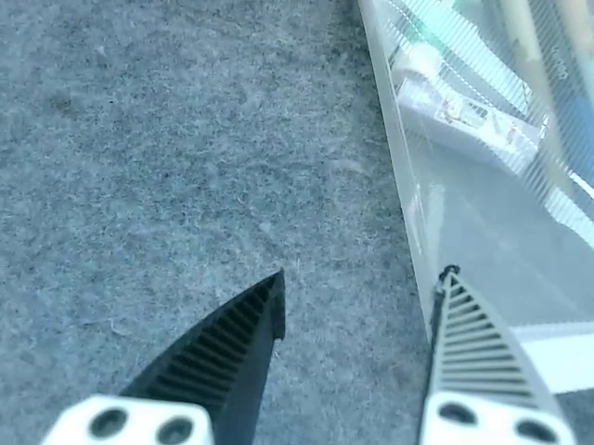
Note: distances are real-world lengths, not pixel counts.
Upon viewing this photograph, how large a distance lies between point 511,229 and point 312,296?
3.43 inches

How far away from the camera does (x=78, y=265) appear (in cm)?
19.3

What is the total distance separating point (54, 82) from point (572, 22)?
0.781 feet

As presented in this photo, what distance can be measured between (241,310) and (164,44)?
5.81 inches

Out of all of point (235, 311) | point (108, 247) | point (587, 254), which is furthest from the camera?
point (108, 247)

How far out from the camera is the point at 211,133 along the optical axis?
0.19 meters

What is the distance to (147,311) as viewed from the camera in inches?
7.38

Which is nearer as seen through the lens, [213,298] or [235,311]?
[235,311]

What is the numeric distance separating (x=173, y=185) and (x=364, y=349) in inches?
4.41

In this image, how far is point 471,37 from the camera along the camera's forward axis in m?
0.18

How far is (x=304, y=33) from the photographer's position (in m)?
0.20

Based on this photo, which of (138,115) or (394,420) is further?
(138,115)

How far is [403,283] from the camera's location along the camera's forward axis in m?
0.18

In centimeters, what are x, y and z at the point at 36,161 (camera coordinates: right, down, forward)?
(-12.4, -2.9, 20.0)

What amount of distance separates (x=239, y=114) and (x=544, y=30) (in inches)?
5.40

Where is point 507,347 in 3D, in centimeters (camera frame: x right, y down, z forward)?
(4.4, 2.6, 8.7)

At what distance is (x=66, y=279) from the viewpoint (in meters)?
0.19

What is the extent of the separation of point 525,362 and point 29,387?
202 mm

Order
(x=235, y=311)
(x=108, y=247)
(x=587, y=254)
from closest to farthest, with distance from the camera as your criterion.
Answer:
(x=235, y=311) → (x=587, y=254) → (x=108, y=247)

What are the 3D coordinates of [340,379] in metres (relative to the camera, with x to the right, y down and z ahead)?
(0.018, 0.066, 0.177)

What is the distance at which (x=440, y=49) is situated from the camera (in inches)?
7.13

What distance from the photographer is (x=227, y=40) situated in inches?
7.83

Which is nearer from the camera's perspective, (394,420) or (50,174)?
(394,420)
